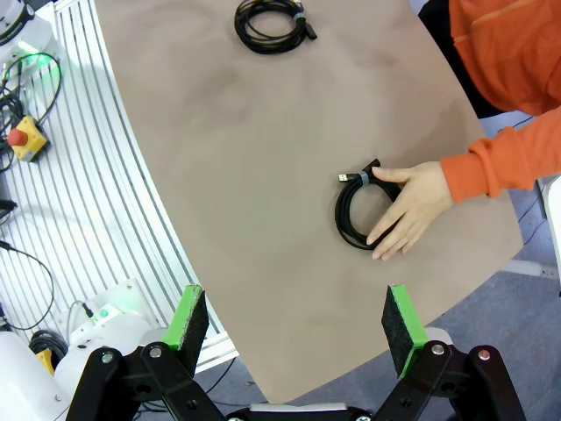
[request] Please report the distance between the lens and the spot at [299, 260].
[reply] ~487 mm
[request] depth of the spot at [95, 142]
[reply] ~601 mm
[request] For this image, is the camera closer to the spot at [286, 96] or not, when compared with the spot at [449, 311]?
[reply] yes
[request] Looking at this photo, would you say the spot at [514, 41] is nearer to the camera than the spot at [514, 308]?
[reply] yes
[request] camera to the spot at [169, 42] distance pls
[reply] ~479 mm
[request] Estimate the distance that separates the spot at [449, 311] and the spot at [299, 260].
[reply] ~1316 mm
